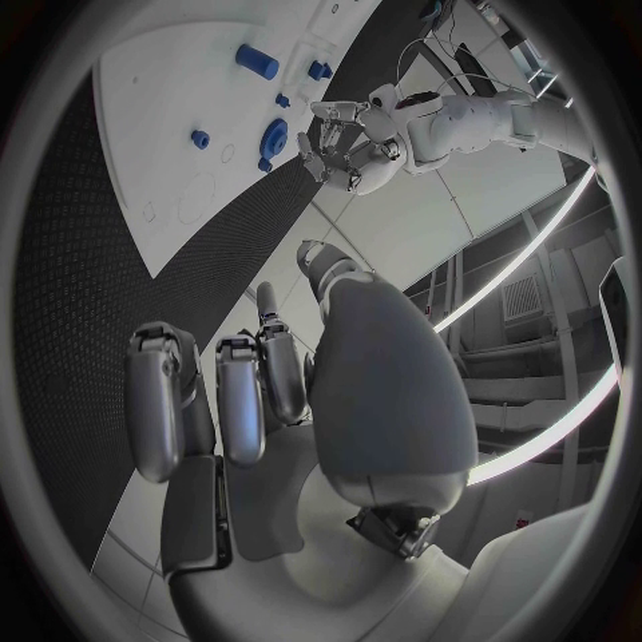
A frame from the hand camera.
Camera distance of point (x=207, y=177)? Answer: 180 mm.
Measure how far point (x=240, y=272) and point (x=187, y=194) are from each other. Answer: 472 mm.
Depth reading at point (x=240, y=272)? Answer: 620 mm.
distance from camera to point (x=187, y=194)? Answer: 166 mm.
Give me the depth of point (x=233, y=244). Answer: 416 mm.
point (x=294, y=127) vs point (x=405, y=246), which is further away Answer: Point (x=405, y=246).
